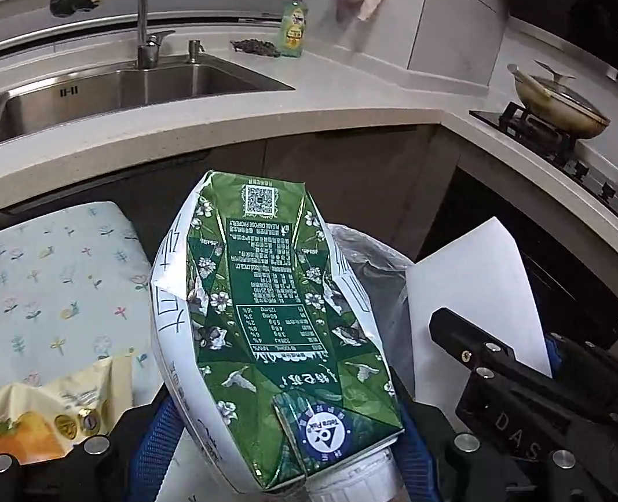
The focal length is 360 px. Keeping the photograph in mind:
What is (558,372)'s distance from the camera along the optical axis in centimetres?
13.7

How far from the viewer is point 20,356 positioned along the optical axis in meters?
0.209

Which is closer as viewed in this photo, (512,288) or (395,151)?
(512,288)

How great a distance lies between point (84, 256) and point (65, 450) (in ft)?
0.709

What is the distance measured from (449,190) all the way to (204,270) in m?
0.889

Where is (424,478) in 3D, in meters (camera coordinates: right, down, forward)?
(0.029, 0.052, 0.068)

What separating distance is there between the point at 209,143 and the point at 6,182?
0.904 ft

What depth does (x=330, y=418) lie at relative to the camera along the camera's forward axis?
0.278 feet

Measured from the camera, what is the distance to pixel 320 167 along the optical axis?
0.668m

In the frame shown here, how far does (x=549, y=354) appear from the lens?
14.2 cm

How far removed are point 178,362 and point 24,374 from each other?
22.6cm

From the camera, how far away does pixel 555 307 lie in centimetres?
71.7

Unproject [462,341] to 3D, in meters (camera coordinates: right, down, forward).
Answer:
(0.069, 0.039, 0.145)

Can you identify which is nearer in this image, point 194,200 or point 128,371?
point 194,200

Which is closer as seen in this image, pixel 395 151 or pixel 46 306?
pixel 46 306

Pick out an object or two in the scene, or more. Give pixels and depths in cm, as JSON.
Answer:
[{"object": "yellow wrapper", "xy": [40, 424], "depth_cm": 13.5}, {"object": "foam block", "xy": [469, 302], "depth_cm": 17.4}, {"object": "floral-cloth table", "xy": [45, 286], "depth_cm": 26.7}, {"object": "bin", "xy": [364, 257], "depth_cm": 40.2}]

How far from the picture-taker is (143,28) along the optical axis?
2.105ft

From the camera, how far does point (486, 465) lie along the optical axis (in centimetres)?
6.4
